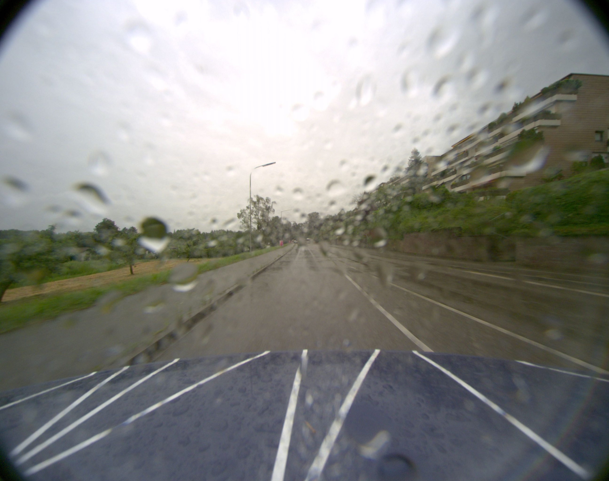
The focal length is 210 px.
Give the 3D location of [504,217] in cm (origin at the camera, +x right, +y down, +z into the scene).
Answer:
(1407, -180, 1511)

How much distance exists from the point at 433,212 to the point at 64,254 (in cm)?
2946

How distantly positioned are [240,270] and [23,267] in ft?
43.6

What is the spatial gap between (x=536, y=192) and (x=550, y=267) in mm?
3364

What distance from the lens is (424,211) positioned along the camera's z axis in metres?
20.1

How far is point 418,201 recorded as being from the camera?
21.4 m

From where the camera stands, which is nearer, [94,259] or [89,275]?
[89,275]

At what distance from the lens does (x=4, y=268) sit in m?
11.9

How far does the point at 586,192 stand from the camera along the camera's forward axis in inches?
310

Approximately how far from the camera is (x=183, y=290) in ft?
22.3

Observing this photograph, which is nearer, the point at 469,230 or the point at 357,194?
the point at 469,230

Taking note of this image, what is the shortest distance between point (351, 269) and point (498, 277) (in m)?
6.00

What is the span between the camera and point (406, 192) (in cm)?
5059

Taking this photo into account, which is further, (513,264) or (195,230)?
(195,230)

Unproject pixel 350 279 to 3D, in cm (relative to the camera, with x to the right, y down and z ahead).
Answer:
(182, 151, 875)

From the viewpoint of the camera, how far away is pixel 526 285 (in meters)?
6.97

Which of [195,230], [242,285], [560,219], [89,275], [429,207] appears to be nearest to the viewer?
[242,285]

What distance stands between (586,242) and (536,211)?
82.2 inches

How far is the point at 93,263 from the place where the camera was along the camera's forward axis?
38455 millimetres

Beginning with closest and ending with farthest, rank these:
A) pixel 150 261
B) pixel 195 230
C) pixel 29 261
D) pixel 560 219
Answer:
pixel 560 219 < pixel 29 261 < pixel 150 261 < pixel 195 230

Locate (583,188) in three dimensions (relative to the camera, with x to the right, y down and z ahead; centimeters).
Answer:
(1042, -204, 803)

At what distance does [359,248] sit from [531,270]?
22.7m

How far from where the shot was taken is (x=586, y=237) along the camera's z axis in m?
7.78
